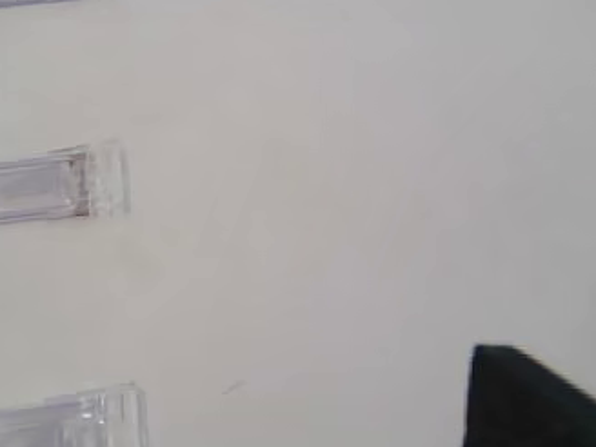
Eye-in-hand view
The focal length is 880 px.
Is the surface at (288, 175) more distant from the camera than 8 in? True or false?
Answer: true
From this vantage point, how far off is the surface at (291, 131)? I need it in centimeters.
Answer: about 39.0 cm
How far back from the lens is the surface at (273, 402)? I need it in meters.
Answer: about 0.311 m
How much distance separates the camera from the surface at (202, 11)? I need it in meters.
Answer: about 0.434 m
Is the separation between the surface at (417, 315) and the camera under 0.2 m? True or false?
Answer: false
